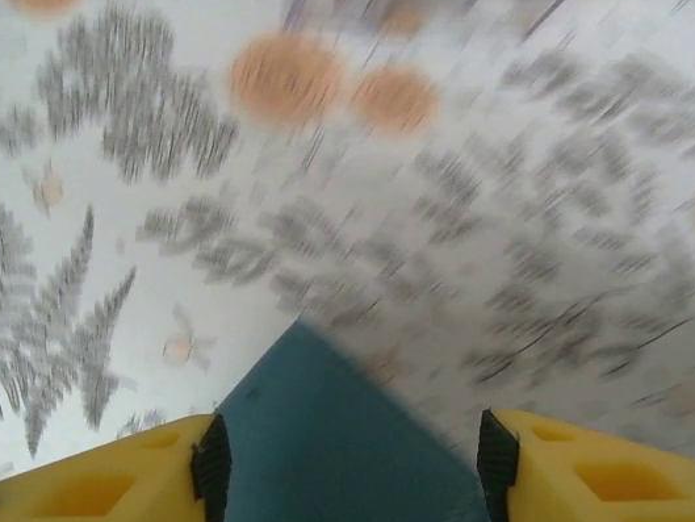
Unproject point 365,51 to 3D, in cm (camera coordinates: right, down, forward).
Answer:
(0.7, -8.0, 19.4)

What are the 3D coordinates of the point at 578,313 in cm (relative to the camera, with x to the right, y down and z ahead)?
(7.6, 1.7, 16.9)

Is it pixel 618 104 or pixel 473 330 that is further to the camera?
pixel 618 104

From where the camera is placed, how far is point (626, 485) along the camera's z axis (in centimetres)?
7.2

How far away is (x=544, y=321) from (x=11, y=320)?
0.174 metres

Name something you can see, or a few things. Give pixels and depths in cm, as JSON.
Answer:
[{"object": "card holder", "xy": [346, 445], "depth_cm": 15.4}]

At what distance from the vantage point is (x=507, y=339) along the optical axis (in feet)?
0.548

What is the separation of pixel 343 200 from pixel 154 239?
0.216ft

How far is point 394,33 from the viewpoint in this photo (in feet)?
0.644

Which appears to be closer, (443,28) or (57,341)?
(57,341)

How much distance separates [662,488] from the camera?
6.6 centimetres

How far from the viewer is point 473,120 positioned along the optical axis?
187mm

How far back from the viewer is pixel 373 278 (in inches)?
6.75

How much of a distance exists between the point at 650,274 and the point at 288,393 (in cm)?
12.7

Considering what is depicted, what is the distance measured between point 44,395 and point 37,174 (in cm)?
7.6

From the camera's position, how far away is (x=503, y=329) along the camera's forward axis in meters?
0.168

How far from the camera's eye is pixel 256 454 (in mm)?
152
